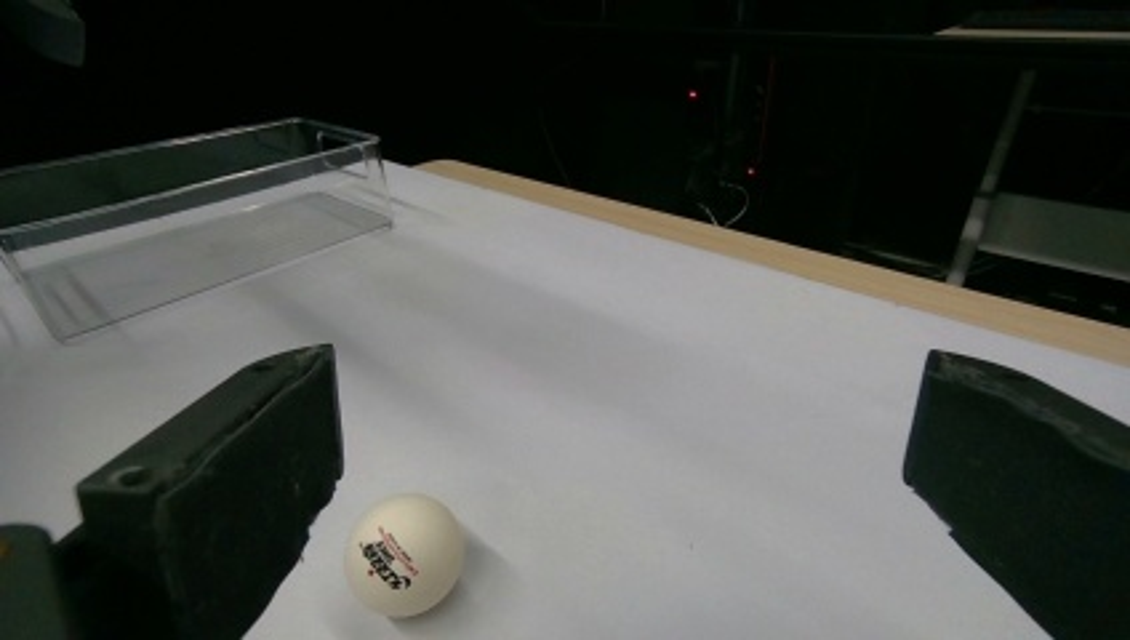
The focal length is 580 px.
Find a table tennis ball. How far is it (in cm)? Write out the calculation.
Pixel: (406, 548)
Edges: (365, 516), (444, 595)
Size in pixels = √((444 - 365)² + (595 - 516)²) = 112 px
Real size ≈ 3.7 cm
Depth = focal length × real size / size in pixels = 580 × 3.7 / 112 = 19.2 cm
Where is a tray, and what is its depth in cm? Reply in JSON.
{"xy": [147, 222], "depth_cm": 38.4}
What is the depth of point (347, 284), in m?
0.431
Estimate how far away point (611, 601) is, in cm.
20.7
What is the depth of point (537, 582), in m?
0.214
